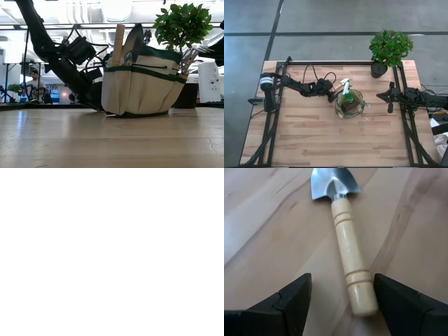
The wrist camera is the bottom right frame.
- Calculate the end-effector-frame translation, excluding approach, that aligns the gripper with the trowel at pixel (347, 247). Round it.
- It needs 0 centimeters right and 2 centimeters up.
